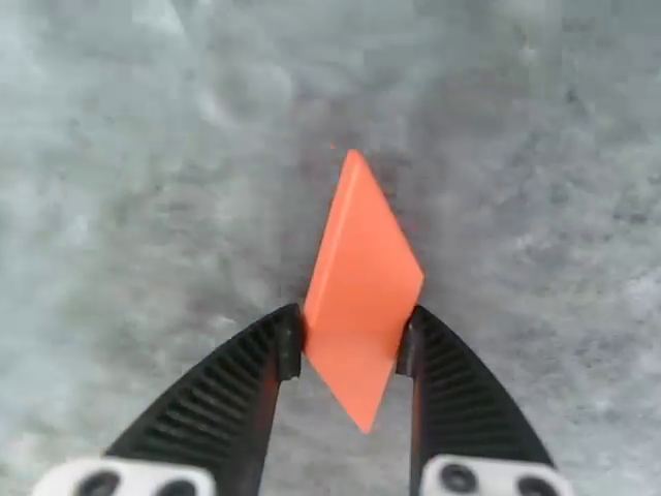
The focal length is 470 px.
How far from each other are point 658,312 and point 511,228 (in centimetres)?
4.9

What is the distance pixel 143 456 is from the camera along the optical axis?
0.256 feet

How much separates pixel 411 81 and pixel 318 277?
0.164 feet

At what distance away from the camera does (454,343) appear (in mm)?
107

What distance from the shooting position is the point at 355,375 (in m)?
0.120

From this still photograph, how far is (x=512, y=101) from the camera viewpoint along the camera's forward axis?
108mm

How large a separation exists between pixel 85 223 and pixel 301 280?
5.8 cm

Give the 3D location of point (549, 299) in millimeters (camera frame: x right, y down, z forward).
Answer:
(61, 15, 127)

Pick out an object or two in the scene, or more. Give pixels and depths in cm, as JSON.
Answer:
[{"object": "orange parallelogram", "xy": [359, 289], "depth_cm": 11.2}]

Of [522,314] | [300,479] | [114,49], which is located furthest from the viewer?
[300,479]

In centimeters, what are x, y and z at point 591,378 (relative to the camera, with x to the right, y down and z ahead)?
(7.7, 3.9, 13.6)

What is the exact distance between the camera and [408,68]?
10.6 centimetres

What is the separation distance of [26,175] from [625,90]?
14.4cm

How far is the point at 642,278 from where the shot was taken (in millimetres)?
123

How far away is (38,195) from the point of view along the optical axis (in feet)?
0.394

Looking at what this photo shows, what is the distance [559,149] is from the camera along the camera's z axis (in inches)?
4.40

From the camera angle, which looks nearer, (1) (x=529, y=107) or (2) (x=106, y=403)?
(1) (x=529, y=107)

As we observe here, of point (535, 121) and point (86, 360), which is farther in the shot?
point (86, 360)
